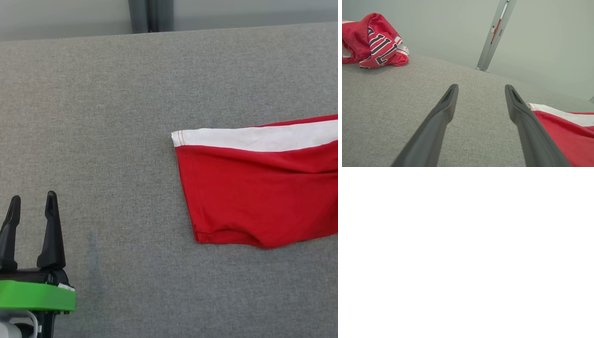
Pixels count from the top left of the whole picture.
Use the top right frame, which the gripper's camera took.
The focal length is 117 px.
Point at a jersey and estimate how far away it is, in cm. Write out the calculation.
Position in the image: (369, 43)
Edge pixels: (364, 17), (368, 68)
Apparent size = sqrt((368 - 364)**2 + (68 - 17)**2) = 51 px
Real size ~ 10.6 cm
Distance from the camera = focal length * real size / apparent size = 117 * 10.6 / 51 = 24.3 cm
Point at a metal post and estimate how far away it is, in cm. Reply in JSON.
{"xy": [494, 36], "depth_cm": 66.0}
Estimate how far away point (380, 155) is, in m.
0.14
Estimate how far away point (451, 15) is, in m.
0.60
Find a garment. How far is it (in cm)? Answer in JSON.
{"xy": [583, 140], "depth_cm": 25.4}
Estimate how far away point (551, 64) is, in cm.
76.6
